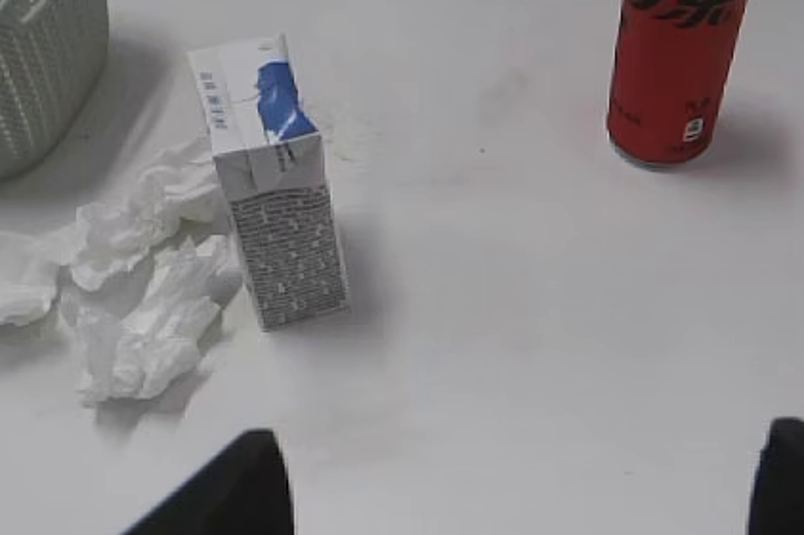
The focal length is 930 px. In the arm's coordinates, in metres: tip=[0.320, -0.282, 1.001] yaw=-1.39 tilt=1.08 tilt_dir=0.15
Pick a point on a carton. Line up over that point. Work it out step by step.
Carton: at (272, 184)
Where the gripper would land: below the image
Error right in the image ≈ -0.082 m
Error up in the image ≈ 0.192 m
Image right, in the arm's axes = (cos(yaw), sin(yaw)) = (cos(-1.39), sin(-1.39)) = (0.180, -0.984)
Image up, in the arm's axes = (-sin(yaw), cos(yaw)) = (0.984, 0.180)
Move = error right · image right + error up · image up = -0.082 · (0.180, -0.984) + 0.192 · (0.984, 0.180) = (0.174, 0.115) m
New position = tip + move = (0.320, -0.282) + (0.174, 0.115) = (0.494, -0.167) m
Length of the move = √(0.174² + 0.115²) = 0.209 m
Lined up before moving (within 0.02 m)? 0.209 ≥ 0.02, so no
